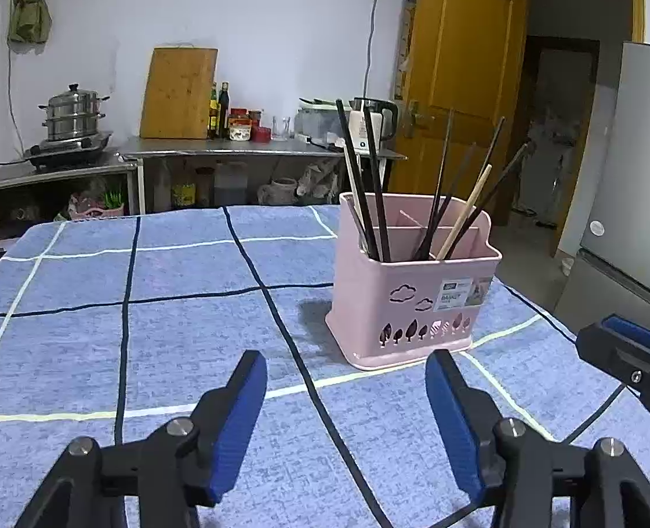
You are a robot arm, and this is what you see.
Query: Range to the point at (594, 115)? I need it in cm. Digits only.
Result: 212.0
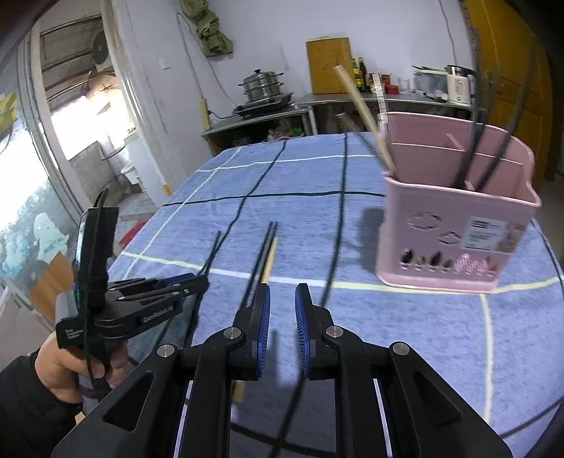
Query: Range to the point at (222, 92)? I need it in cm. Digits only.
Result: 138.8
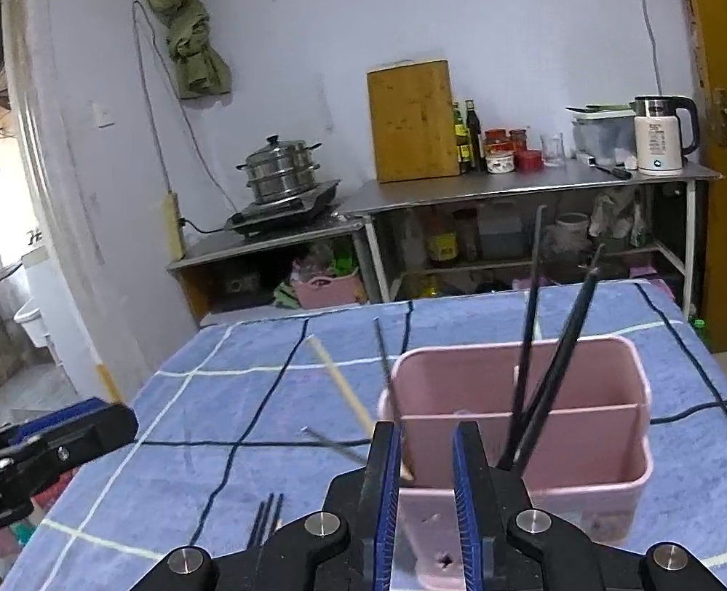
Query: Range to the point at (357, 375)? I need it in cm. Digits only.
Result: 52.8
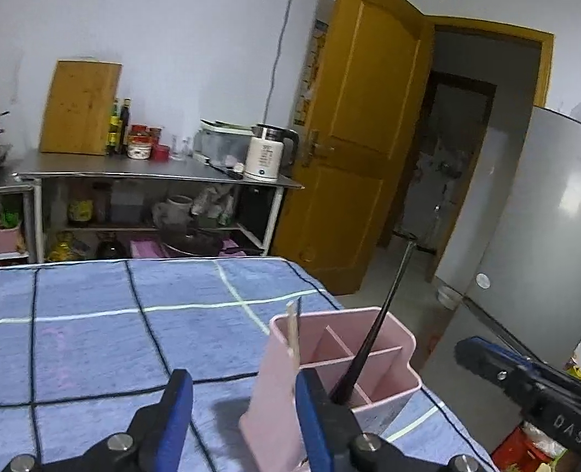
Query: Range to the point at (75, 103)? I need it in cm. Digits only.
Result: 118.2
